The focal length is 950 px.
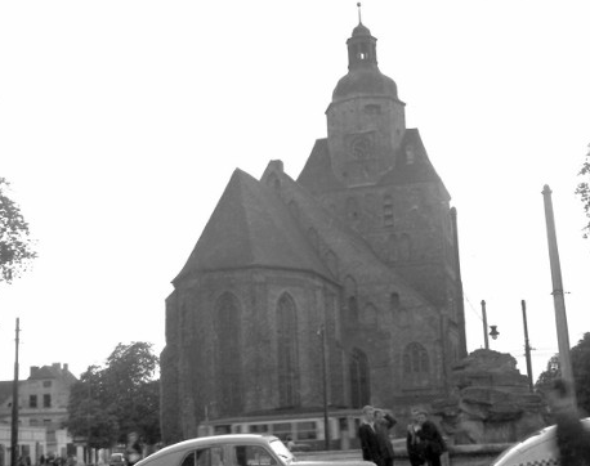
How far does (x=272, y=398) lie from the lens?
1856 inches

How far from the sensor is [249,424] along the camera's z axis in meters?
40.5

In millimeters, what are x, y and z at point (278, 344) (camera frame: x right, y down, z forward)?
(-838, 5797, 49027)

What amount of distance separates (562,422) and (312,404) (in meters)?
40.4

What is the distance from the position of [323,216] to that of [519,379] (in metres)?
36.1

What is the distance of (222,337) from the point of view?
48532 mm

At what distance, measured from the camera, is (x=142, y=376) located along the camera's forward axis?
79429mm

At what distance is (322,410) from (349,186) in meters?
22.2

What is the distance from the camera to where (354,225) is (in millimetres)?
62616

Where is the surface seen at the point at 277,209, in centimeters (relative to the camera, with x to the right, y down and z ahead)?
(-105, -144, 5744)

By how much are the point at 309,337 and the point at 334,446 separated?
9.77 metres

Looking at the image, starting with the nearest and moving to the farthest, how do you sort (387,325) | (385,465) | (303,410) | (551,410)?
(551,410), (385,465), (303,410), (387,325)

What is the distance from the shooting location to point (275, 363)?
4787cm

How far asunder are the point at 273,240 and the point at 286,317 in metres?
4.59

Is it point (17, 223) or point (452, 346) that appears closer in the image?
point (17, 223)

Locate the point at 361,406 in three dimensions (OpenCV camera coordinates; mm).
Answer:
(3776, 9859, 53478)

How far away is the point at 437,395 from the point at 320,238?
12.0 m

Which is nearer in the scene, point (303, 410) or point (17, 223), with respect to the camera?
point (17, 223)

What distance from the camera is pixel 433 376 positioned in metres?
53.3

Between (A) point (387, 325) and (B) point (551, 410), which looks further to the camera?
(A) point (387, 325)

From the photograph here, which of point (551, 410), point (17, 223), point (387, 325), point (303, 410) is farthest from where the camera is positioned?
point (387, 325)

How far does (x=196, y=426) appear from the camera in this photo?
46.8m

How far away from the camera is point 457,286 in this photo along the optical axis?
62953 mm
